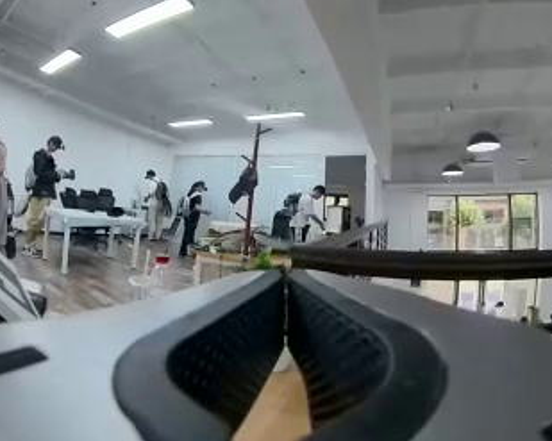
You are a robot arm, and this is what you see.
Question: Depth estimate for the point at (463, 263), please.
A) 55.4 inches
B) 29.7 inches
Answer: B)

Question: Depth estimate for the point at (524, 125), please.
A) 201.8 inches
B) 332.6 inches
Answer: A)

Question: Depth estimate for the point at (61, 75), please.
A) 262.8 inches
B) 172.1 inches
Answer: B)

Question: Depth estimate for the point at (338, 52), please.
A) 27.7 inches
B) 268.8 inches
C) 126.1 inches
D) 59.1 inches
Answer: D)

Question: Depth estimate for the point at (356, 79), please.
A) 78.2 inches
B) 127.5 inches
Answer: A)

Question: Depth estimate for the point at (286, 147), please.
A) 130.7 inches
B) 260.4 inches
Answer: B)

